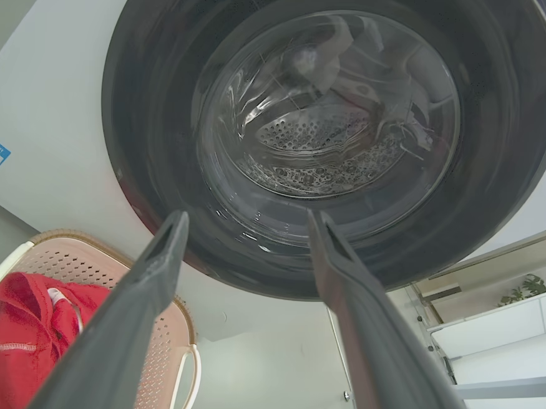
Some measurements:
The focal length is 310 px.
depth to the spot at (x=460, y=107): 12.4 inches
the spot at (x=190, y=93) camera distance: 12.8 inches
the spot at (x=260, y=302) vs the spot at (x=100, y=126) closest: the spot at (x=100, y=126)
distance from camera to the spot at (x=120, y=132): 12.7 inches
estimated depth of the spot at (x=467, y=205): 15.0 inches
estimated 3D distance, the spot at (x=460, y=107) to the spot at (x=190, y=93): 10.9 inches
